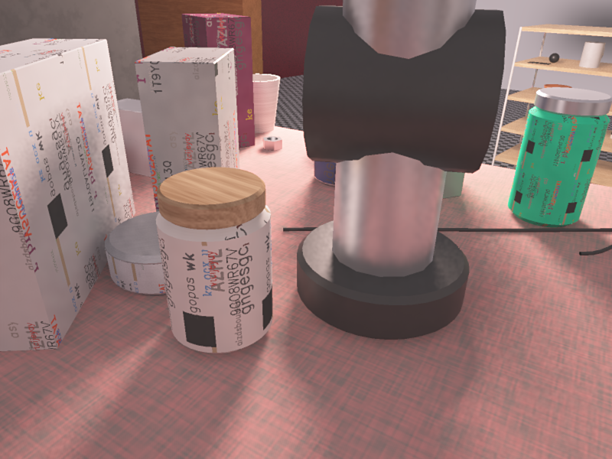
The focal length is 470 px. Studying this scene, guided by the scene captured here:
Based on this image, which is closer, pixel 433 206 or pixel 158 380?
pixel 158 380

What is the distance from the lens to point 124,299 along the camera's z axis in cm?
34.7

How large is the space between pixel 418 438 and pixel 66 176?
274 millimetres

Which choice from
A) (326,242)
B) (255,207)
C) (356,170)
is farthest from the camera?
(326,242)

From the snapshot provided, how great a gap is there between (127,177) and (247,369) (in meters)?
0.255

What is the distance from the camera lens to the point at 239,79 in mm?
637

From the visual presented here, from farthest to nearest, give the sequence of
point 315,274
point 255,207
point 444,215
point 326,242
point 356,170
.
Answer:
point 444,215 > point 326,242 > point 315,274 > point 356,170 > point 255,207

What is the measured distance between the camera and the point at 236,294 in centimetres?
27.4

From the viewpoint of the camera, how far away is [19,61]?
0.279 m

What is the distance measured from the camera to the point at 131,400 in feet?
0.863

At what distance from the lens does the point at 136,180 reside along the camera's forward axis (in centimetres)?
56.1

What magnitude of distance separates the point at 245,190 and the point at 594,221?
0.392m

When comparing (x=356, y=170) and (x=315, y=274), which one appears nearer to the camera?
(x=356, y=170)

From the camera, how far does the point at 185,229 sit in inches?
10.14

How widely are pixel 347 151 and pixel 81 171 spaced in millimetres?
199

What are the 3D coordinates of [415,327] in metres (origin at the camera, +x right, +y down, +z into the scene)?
(0.071, 0.064, 0.305)

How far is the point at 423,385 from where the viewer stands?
276mm

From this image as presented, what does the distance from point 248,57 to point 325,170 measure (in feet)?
0.694

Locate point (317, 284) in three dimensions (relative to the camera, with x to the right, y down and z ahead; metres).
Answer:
(0.007, 0.037, 0.315)

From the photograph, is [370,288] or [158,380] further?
[370,288]

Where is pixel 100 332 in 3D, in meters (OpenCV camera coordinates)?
(-0.138, 0.069, 0.314)

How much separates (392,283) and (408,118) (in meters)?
0.110

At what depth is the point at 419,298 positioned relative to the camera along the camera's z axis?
0.975 feet
